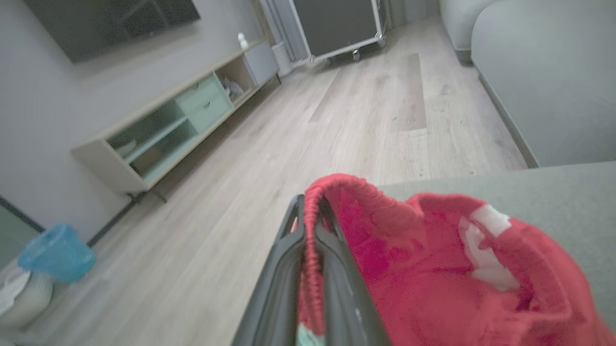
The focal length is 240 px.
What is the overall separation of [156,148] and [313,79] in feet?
5.195

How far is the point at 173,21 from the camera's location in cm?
186.0

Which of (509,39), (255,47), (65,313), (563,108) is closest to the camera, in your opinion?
(563,108)

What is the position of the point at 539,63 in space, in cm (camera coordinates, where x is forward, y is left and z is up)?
(59.0, -61.3, 32.0)

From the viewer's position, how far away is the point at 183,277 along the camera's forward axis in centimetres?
95.1

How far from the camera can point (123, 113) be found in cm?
163.9

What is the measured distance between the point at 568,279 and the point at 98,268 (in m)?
1.757

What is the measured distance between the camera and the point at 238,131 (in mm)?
2049

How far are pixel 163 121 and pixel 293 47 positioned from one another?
2.377 metres

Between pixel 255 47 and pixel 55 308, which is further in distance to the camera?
pixel 255 47

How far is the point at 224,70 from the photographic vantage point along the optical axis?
233.9 centimetres

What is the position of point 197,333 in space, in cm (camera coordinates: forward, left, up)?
(73.2, 35.2, -47.6)

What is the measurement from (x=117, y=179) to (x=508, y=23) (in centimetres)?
208.8

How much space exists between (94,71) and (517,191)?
2.182 m

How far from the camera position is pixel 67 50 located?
127.2 cm

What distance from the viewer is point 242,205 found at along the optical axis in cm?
118.1

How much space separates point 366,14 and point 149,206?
91.78 inches

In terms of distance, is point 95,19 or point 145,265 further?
point 95,19

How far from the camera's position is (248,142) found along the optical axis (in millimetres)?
1785

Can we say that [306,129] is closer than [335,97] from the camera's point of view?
Yes

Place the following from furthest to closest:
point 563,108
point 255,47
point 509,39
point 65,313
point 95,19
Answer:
1. point 255,47
2. point 95,19
3. point 65,313
4. point 509,39
5. point 563,108

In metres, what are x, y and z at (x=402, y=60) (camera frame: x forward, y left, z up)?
(1.898, -0.764, 1.006)

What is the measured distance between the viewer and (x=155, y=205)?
155.4 cm
